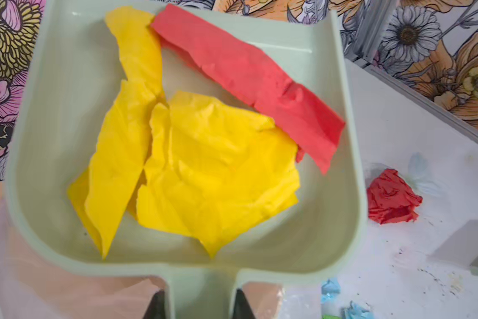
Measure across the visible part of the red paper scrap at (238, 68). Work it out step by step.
Physical size ≈ 8.8 cm
Edges: (165, 7), (335, 151)
Size in the image = √((335 - 165)² + (151 - 7)²) = 223 px
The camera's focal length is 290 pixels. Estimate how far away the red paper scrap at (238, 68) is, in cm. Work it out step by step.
Distance = focal length × physical size / size in the image = 290 × 8.8 / 223 = 11.4 cm
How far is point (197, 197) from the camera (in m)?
0.101
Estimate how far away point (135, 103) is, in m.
0.107
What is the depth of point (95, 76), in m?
0.122
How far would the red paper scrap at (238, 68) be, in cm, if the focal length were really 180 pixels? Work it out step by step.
Distance = focal length × physical size / size in the image = 180 × 8.8 / 223 = 7.1 cm
